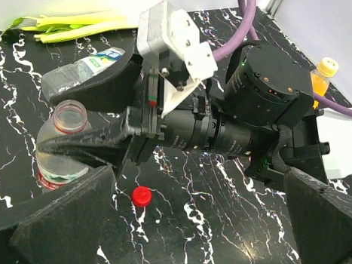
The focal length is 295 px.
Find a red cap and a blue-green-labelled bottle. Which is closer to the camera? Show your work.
Red cap: pixel (140, 195), depth: about 48.1 cm
Blue-green-labelled bottle: pixel (83, 71), depth: about 52.9 cm
Depths: 48.1 < 52.9
Answer: red cap
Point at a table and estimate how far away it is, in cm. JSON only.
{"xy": [200, 260], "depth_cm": 45.7}
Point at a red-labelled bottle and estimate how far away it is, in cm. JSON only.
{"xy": [57, 159], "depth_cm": 30.5}
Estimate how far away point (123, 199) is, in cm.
47.9
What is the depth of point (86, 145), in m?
0.255
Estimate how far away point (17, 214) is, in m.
0.080
